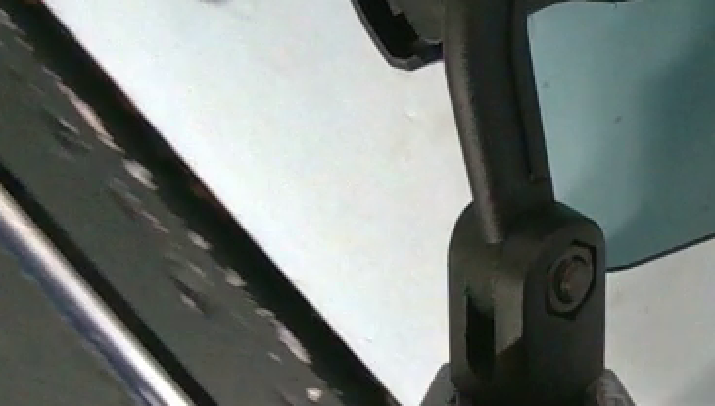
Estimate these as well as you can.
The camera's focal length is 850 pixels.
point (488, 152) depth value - 10.6 cm
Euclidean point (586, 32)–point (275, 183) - 16.9 cm
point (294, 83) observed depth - 28.3 cm
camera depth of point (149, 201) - 30.9 cm
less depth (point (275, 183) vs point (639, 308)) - point (639, 308)
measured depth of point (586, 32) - 13.5 cm
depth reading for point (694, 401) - 23.9 cm
